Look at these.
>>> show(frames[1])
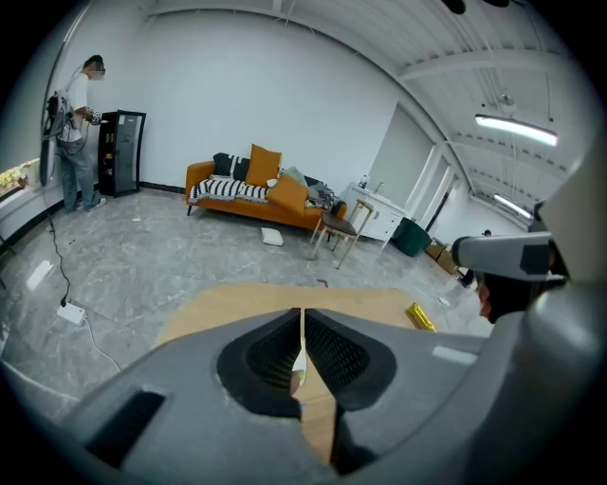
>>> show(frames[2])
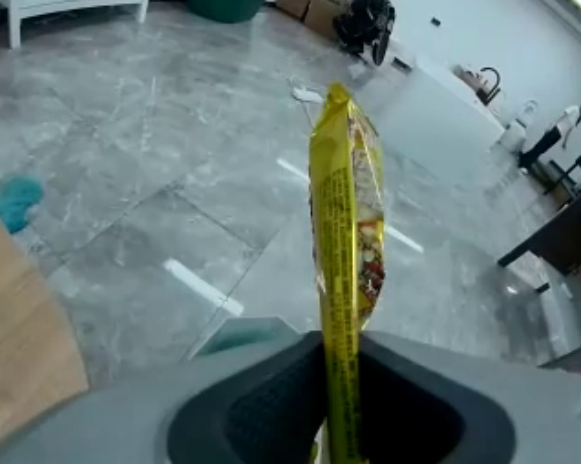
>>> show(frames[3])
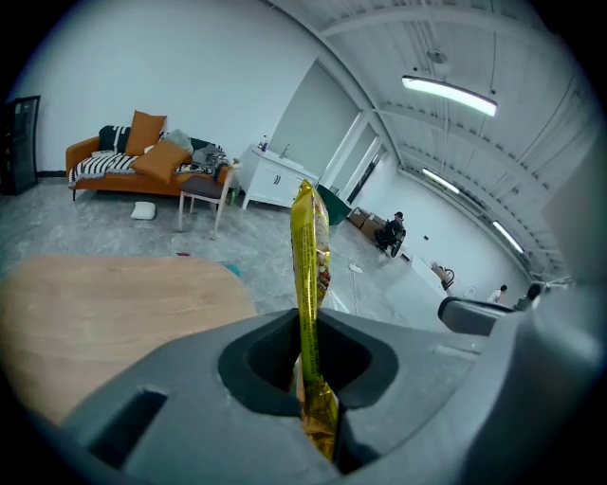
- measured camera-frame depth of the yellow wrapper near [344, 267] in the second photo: 0.1 metres
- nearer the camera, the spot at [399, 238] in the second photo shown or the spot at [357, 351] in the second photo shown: The spot at [357, 351] in the second photo shown
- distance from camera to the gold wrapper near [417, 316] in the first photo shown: 0.4 metres
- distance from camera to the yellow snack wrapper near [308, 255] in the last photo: 0.1 metres
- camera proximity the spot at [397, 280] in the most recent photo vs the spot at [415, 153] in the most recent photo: The spot at [397, 280] in the most recent photo
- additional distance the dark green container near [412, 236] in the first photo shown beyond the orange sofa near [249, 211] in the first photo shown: 1.1 metres
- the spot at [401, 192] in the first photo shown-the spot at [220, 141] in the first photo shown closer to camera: The spot at [220, 141] in the first photo shown
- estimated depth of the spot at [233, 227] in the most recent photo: 1.5 metres
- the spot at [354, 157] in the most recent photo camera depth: 3.2 metres
